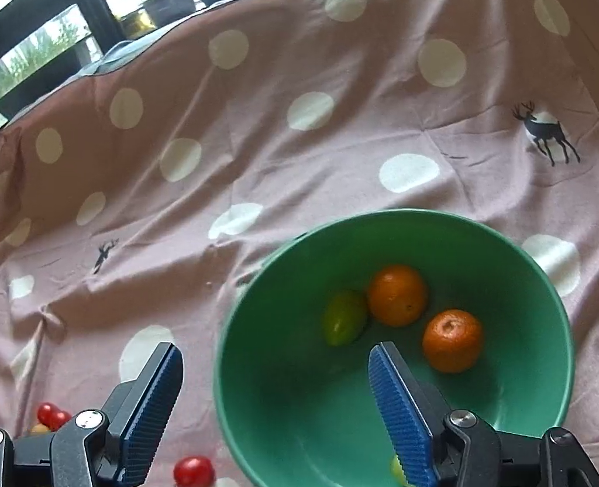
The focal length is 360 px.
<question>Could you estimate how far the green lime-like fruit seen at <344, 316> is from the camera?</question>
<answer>roughly 26.0 cm</answer>
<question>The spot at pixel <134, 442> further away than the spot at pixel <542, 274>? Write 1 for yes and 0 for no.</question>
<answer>0</answer>
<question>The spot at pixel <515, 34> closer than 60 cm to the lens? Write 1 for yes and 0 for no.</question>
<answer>1</answer>
